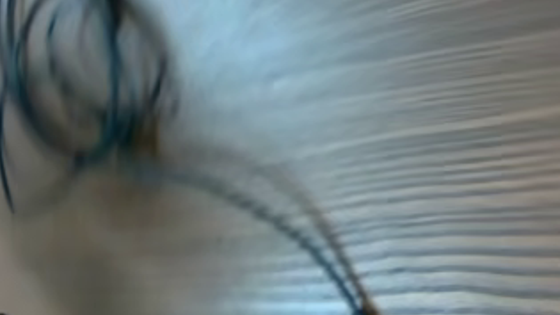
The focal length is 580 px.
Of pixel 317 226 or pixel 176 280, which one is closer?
pixel 317 226

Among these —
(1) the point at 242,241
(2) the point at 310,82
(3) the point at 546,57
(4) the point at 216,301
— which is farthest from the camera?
(4) the point at 216,301

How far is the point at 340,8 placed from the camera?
240 millimetres

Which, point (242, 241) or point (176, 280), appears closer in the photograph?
point (242, 241)

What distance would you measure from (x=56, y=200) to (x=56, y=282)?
0.229 ft

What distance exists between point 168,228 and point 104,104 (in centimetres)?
8.3

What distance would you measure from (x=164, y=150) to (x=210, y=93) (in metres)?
0.051

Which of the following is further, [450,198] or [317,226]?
[317,226]

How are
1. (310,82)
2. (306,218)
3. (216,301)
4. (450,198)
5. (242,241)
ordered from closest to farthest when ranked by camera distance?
(450,198) < (310,82) < (306,218) < (242,241) < (216,301)

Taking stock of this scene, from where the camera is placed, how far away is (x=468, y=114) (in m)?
0.223

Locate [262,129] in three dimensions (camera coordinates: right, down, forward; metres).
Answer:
(-0.009, -0.014, 0.280)

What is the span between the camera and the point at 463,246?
240mm

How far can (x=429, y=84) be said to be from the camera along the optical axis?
22.8cm

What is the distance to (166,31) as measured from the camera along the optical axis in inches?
11.73

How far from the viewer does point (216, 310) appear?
334mm

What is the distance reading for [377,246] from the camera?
26.2cm

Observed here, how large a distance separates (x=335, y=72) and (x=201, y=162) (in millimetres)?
97

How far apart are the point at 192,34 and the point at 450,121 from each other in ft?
0.444

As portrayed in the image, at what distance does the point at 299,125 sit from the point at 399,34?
0.064 meters

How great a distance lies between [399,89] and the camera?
0.774 feet

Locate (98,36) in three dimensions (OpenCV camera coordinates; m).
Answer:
(-0.105, -0.070, 0.328)

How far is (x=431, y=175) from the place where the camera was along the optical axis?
23.9 cm

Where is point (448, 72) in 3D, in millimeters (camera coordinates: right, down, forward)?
(65, -33, 223)
